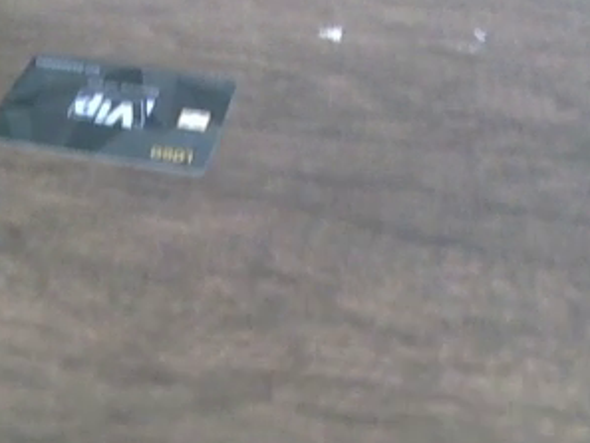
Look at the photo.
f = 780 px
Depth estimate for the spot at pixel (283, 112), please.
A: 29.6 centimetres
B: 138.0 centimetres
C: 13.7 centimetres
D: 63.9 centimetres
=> A: 29.6 centimetres
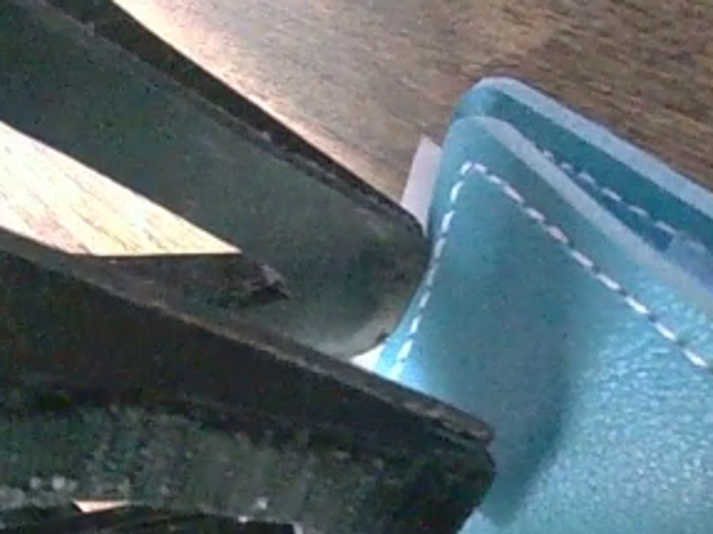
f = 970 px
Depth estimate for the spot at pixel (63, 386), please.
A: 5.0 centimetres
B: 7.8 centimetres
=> A: 5.0 centimetres
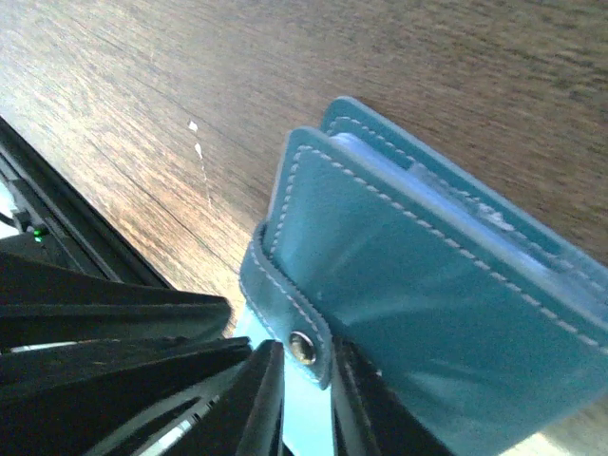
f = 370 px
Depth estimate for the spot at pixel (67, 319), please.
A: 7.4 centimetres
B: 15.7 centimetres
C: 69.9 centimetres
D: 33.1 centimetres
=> A: 7.4 centimetres
